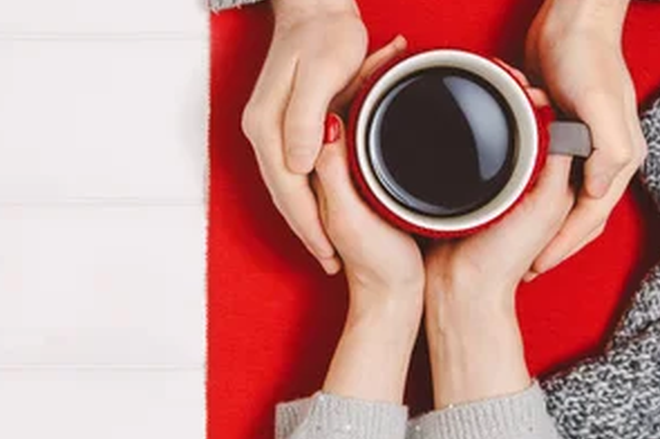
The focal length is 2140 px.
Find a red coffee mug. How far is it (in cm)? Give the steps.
Location: (515, 131)
Edge pixels: (350, 153), (587, 131)
Size in pixels = √((587 − 350)² + (153 − 131)²) = 238 px
True size ≈ 11.6 cm
Distance from the camera = focal length × true size / size in pixels = 2140 × 11.6 / 238 = 104.3 cm
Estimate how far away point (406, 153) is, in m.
1.053
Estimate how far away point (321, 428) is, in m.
1.110
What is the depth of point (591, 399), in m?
1.122
